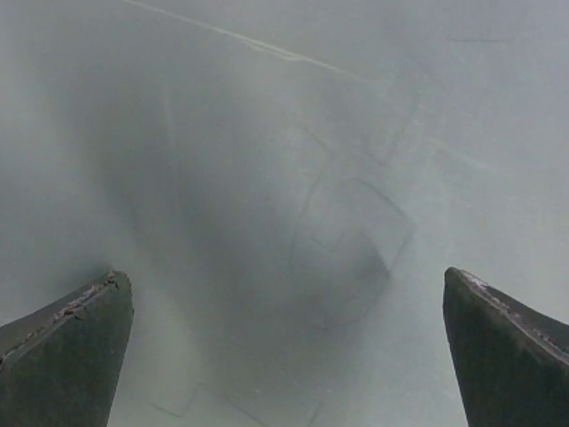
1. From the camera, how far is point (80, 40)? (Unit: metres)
0.145
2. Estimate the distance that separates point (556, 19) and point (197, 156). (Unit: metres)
0.127
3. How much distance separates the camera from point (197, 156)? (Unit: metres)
0.154
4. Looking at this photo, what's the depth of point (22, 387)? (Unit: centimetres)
9.0
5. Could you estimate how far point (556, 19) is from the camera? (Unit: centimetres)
17.7
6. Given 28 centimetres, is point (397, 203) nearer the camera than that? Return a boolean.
True
